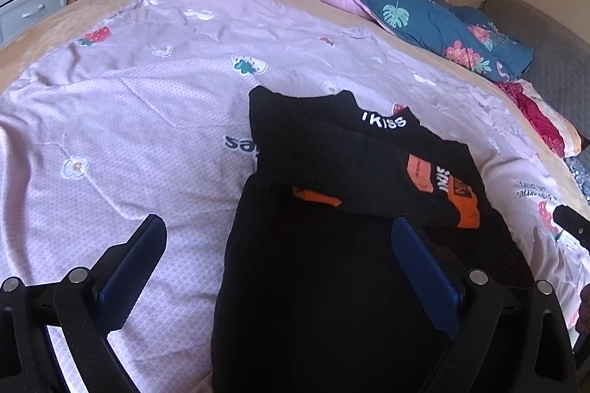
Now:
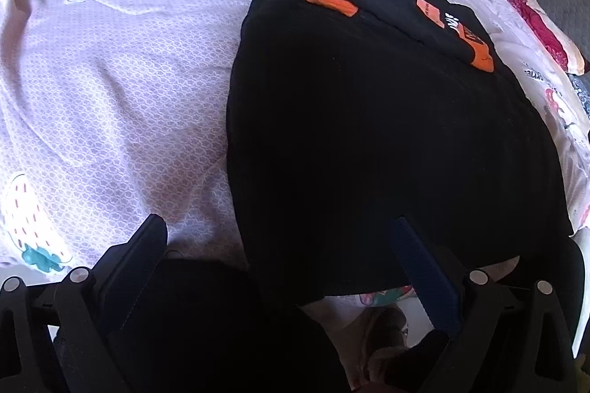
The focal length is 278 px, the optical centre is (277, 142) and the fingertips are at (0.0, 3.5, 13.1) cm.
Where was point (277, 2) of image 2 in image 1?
[263, 210]
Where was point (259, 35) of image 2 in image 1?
[243, 258]
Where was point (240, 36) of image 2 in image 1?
[225, 260]
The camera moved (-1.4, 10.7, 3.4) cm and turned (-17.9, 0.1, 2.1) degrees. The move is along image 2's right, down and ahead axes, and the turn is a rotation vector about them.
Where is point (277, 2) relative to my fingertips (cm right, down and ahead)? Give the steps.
Same point in image 1: (263, 210)
Lens distortion: too large to triangulate
Depth ≈ 21.4 cm
Right of the camera ≈ 0.0 cm
Down from the camera ≈ -11.8 cm
Offset = (right, down, depth) − fingertips = (0.0, -11.8, 21.4) − (0.0, 3.5, 13.1) = (0.0, -15.3, 8.3) cm
Is that point where the fingertips would close? no
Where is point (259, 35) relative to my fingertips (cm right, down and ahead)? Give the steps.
Same point in image 1: (243, 258)
Lens distortion: too large to triangulate
Depth ≈ 18.0 cm
Right of the camera ≈ -1.2 cm
Down from the camera ≈ -7.3 cm
Offset = (right, down, depth) − fingertips = (-1.2, -7.3, 18.0) − (0.0, 3.5, 13.1) = (-1.2, -10.8, 4.9) cm
Is that point where the fingertips would close? no
